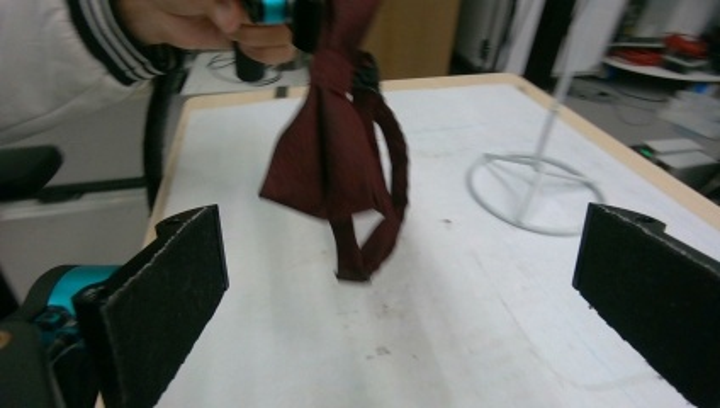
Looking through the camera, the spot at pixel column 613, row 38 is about 230.0 cm away.
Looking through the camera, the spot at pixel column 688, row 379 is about 6.4 cm away.
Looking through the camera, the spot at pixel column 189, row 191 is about 38.0 cm away.
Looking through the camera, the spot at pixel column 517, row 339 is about 25.3 cm away.
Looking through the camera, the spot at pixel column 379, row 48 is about 174.9 cm away.
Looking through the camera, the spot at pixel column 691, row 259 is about 6.2 cm away.
